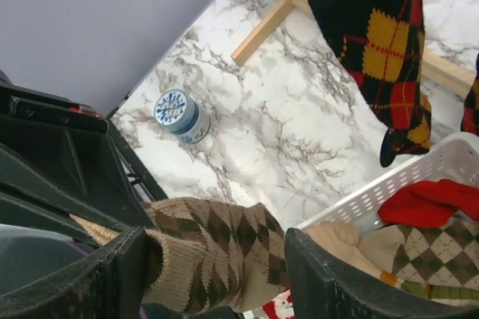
If the tan argyle sock located at column 222, row 249 is struck on the side facing toward the red Santa sock located at column 426, row 204, which way does it get knocked from the camera's view, left or right?
Answer: left
Which side of the tan argyle sock located at column 222, row 249, right or left from the camera's view, is farther from the red Santa sock located at column 426, row 204 for a hand to reach in?
Answer: left
Flicking between left and right images of a stereo camera here, which would appear to jump less: the red Santa sock located at column 426, row 204 or the tan argyle sock located at column 222, row 249?
Answer: the red Santa sock
